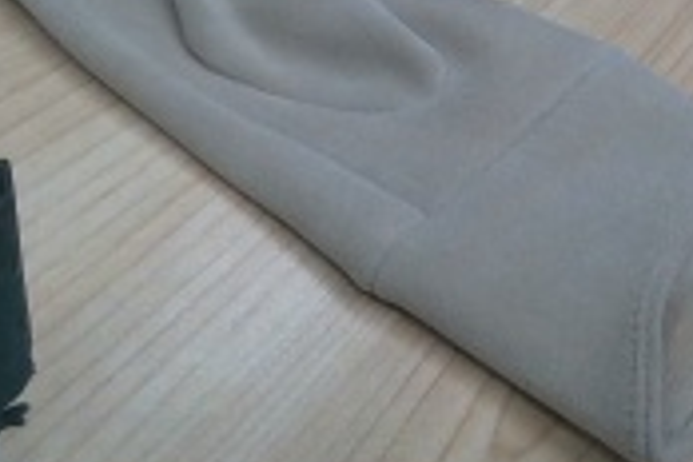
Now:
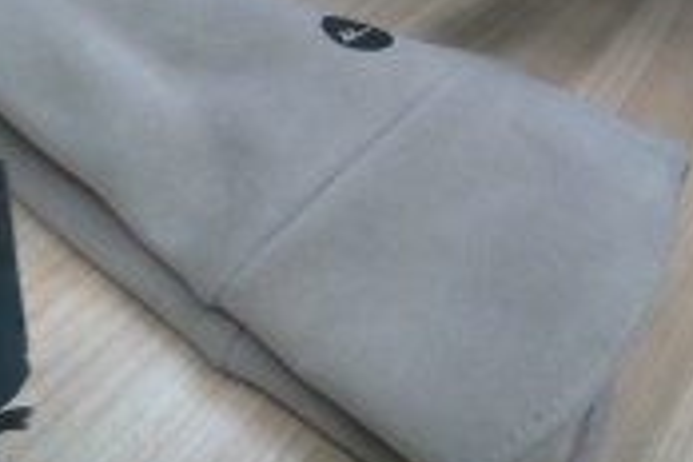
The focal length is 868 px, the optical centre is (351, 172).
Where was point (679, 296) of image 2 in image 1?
out of view
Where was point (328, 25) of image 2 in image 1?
moved
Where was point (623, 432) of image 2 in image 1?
out of view
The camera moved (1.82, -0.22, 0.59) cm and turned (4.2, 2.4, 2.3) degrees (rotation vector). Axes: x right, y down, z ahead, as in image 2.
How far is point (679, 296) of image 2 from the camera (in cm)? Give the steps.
In image 1: out of view, so can't triangulate
Depth by eye ≈ 17.6 cm
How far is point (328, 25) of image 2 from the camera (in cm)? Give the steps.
In image 1: it moved, so can't triangulate
Depth by eye ≈ 17.1 cm
